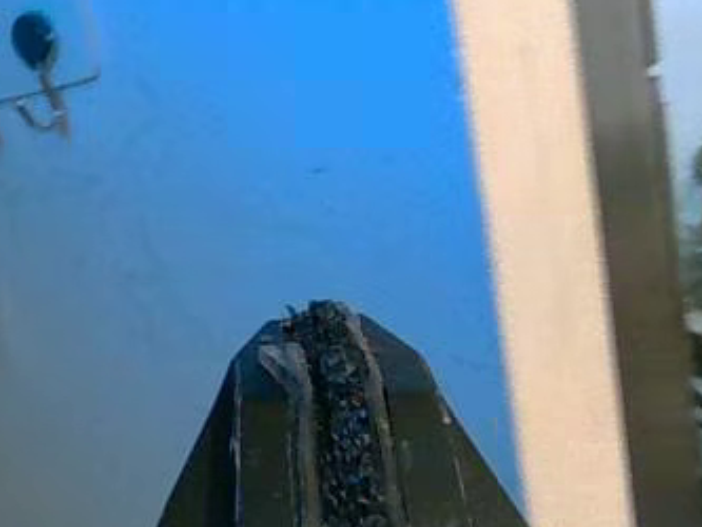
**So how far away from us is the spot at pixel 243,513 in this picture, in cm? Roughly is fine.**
Approximately 7 cm.

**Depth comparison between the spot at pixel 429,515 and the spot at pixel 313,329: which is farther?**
The spot at pixel 313,329.

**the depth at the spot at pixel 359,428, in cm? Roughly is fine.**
Approximately 8 cm.

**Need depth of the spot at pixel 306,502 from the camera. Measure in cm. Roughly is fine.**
Approximately 8 cm.

